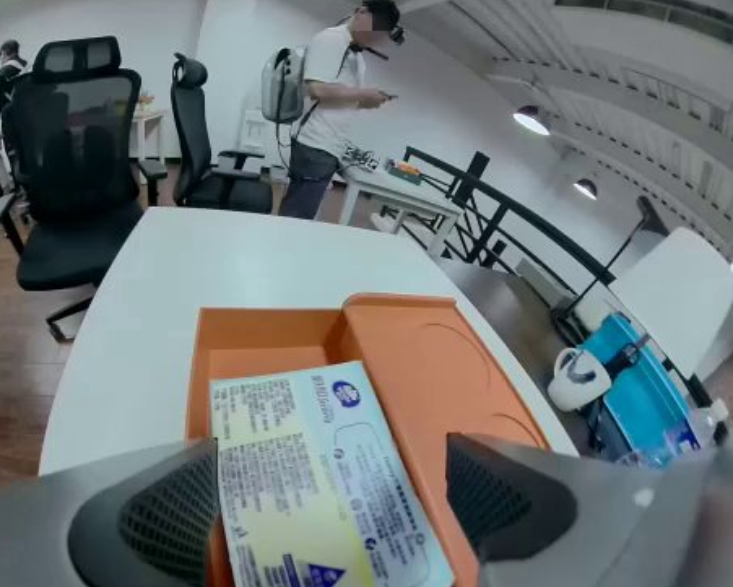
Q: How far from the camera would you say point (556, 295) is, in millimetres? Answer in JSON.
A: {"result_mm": 806}
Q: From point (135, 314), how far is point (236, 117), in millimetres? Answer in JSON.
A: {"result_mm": 3419}
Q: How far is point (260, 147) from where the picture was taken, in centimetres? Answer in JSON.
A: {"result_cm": 265.7}
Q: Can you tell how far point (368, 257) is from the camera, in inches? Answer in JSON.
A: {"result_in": 18.9}
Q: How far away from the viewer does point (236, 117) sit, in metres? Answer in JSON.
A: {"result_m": 2.469}
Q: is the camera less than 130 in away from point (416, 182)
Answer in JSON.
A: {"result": true}
